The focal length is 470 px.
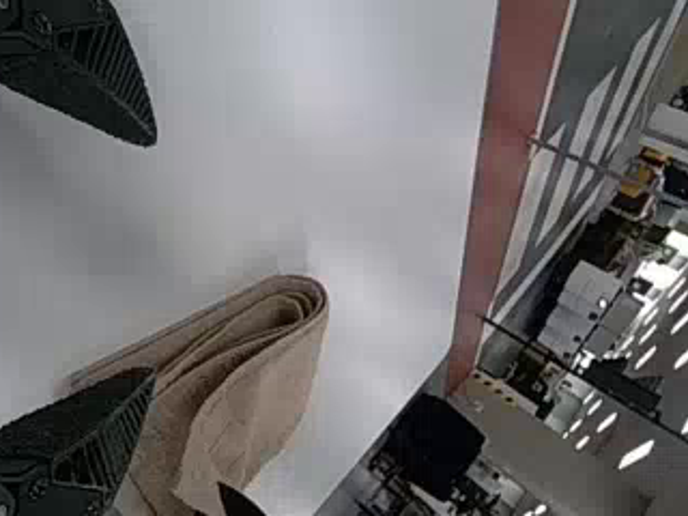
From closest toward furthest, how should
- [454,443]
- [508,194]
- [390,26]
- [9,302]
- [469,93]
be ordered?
[9,302], [390,26], [469,93], [508,194], [454,443]

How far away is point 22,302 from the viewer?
0.217 m

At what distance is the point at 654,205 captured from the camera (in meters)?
7.104

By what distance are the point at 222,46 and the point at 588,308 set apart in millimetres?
7928

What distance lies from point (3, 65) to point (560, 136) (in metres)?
4.099

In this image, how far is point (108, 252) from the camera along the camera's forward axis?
23.9cm

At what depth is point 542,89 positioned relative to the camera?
9.716 ft

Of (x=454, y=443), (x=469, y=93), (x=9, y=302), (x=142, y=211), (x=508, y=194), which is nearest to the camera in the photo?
(x=9, y=302)

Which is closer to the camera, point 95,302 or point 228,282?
point 95,302

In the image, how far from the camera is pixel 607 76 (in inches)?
149.79

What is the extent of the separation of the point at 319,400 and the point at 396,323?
0.152 metres

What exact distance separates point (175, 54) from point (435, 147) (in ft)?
0.978

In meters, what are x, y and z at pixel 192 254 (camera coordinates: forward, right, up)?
(0.286, -0.094, 0.002)

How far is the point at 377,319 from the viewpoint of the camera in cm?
58.4

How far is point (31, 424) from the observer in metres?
0.137

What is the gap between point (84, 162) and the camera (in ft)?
0.676

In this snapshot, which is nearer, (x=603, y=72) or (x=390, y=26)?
(x=390, y=26)

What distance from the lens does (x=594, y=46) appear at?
321.0 centimetres

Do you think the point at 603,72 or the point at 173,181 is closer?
the point at 173,181

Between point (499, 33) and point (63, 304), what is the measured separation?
7.939 feet

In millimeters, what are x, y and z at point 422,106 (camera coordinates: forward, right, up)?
(399, 67, 130)

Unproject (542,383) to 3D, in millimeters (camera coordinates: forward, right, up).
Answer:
(7280, 3102, -1964)

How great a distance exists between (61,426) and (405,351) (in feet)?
2.136
